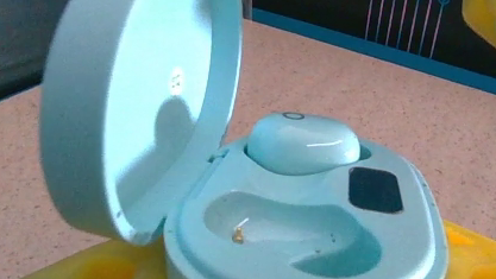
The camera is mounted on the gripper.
Is the lid's pixel x-coordinate greater than half the image width? No.
In the image, which direction should the seated earbud at x=292, y=144 be nudged to increase its distance from the lid, left or right? Right.
